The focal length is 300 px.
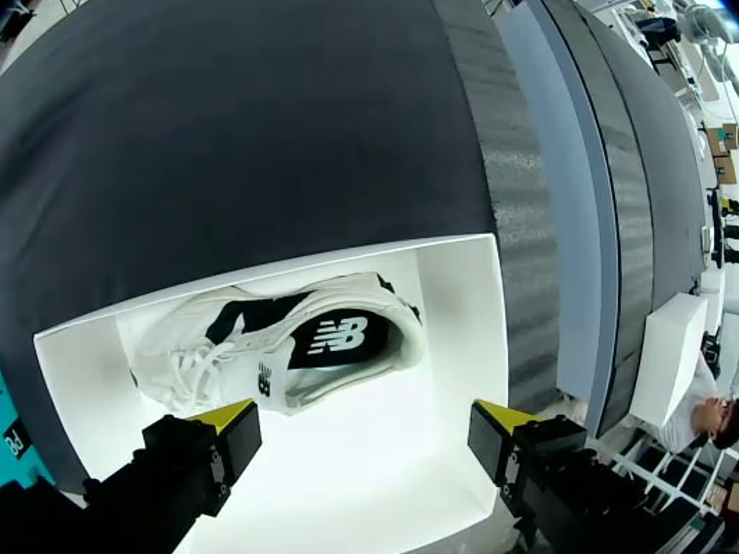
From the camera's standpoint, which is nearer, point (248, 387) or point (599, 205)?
point (248, 387)

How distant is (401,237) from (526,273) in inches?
7.78

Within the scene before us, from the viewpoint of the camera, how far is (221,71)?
25.7 centimetres

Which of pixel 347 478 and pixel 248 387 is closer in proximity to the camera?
pixel 248 387

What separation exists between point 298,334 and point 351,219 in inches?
5.20

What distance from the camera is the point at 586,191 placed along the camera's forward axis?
510 millimetres

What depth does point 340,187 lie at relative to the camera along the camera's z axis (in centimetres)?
30.3

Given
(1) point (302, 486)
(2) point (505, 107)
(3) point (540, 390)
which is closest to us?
(1) point (302, 486)

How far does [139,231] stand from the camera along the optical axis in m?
0.251

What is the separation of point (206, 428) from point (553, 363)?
1.646 ft

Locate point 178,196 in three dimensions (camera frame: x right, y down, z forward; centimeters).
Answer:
(-20.5, -9.0, 26.1)

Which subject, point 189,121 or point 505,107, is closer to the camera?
point 189,121

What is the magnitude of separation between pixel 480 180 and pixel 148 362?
42.8cm

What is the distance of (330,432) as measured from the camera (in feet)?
1.035

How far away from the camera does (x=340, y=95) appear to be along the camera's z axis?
0.295 meters

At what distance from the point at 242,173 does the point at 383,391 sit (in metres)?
0.293

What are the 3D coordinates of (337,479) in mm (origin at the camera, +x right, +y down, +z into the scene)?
(-42, 264, 318)

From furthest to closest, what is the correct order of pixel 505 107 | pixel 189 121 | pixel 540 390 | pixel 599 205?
pixel 599 205 > pixel 540 390 > pixel 505 107 > pixel 189 121

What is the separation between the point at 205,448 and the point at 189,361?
171 mm

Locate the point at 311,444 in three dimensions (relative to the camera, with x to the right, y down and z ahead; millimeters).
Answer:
(-71, 203, 310)

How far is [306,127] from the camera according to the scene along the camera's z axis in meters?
0.290

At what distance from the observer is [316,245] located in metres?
0.302

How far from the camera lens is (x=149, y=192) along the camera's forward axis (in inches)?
9.89
